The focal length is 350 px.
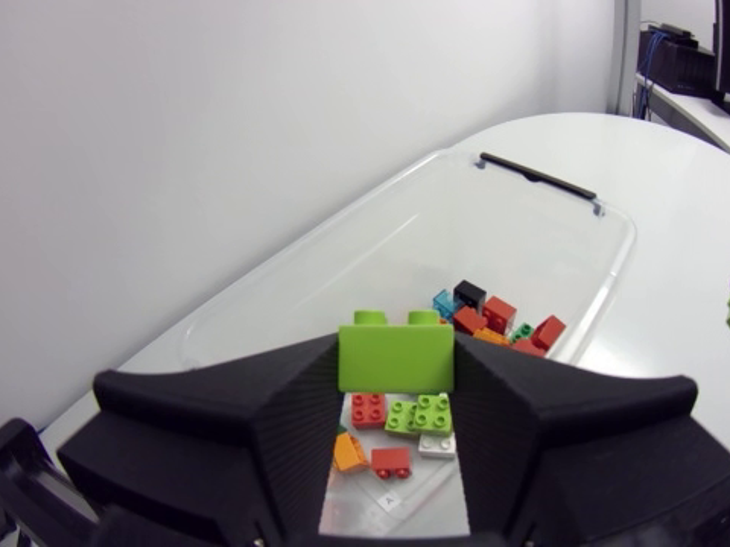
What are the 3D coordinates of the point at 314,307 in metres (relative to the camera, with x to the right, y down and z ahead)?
(-0.040, 0.027, 0.265)

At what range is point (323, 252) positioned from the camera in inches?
9.89

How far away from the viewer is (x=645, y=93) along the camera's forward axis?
2.754 ft

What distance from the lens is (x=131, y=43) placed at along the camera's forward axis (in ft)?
0.835

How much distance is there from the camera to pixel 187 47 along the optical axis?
30.2 cm

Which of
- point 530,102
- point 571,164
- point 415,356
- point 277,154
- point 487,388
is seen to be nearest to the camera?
point 487,388

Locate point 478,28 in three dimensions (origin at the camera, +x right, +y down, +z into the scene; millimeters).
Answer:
(219, -492, 537)

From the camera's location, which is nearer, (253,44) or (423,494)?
(423,494)

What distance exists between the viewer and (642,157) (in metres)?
0.508

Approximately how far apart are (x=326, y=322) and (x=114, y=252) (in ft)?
1.049

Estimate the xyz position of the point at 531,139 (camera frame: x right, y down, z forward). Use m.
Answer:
(0.345, -0.279, 0.620)

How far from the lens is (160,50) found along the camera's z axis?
0.283m

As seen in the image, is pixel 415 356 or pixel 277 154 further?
pixel 277 154

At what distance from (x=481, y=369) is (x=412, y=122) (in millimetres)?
589

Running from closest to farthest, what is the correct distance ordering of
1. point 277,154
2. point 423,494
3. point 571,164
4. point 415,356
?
point 415,356, point 423,494, point 277,154, point 571,164

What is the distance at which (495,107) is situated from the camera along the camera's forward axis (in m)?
0.684

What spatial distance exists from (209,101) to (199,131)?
0.040 meters

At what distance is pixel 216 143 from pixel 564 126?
2.330 ft

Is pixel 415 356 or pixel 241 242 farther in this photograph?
pixel 241 242

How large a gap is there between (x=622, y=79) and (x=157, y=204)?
3.346 ft

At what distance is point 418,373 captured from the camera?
8.8 centimetres

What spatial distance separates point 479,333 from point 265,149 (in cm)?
36.1

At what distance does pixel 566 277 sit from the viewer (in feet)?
0.848
